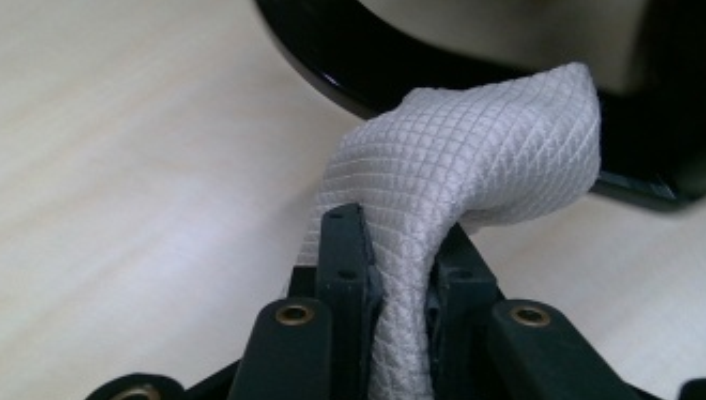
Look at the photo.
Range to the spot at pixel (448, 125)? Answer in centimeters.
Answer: About 9.7 cm
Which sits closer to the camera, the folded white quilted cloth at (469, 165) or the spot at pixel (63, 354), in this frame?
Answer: The folded white quilted cloth at (469, 165)
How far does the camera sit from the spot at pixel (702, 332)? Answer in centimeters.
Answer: About 15.9 cm
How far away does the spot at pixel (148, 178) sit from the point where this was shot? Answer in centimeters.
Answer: About 19.7 cm
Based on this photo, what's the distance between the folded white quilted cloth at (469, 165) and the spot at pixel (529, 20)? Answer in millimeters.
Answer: About 148 mm
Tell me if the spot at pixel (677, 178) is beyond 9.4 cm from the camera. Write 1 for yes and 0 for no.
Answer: 1
